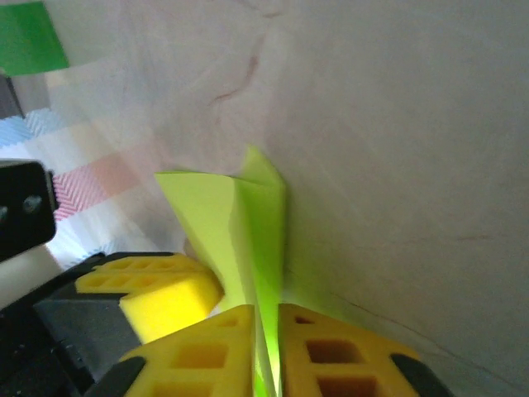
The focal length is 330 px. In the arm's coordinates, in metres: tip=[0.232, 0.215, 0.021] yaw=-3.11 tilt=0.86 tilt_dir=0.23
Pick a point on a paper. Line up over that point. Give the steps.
Paper: pixel (230, 217)
Going straight down, the gripper lands at: (294, 299)
Error right in the picture ≈ -0.029 m
Error up in the picture ≈ 0.016 m
Picture right, in the arm's axes = (cos(yaw), sin(yaw)) = (cos(-3.11), sin(-3.11)) = (-1.000, -0.032)
Picture up, in the arm's axes = (-sin(yaw), cos(yaw)) = (0.032, -1.000)
Move = error right · picture right + error up · picture up = -0.029 · (-1.000, -0.032) + 0.016 · (0.032, -1.000) = (0.030, -0.015) m
New position = tip + move = (0.232, 0.215) + (0.030, -0.015) = (0.262, 0.200) m
Distance to move = √(0.030² + (-0.015)²) = 0.034 m
Lined up to begin with (within 0.02 m)? 0.034 ≥ 0.02, so no
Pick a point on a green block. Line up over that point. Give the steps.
Green block: pixel (30, 45)
Going straight down, the gripper lands at: (294, 299)
Error right in the picture ≈ -0.168 m
Error up in the picture ≈ 0.054 m
Picture right, in the arm's axes = (cos(yaw), sin(yaw)) = (cos(-3.11), sin(-3.11)) = (-1.000, -0.032)
Picture up, in the arm's axes = (-sin(yaw), cos(yaw)) = (0.032, -1.000)
Move = error right · picture right + error up · picture up = -0.168 · (-1.000, -0.032) + 0.054 · (0.032, -1.000) = (0.170, -0.049) m
New position = tip + move = (0.232, 0.215) + (0.170, -0.049) = (0.402, 0.166) m
Distance to move = √(0.170² + (-0.049)²) = 0.177 m
Lined up to begin with (within 0.02 m)? 0.177 ≥ 0.02, so no
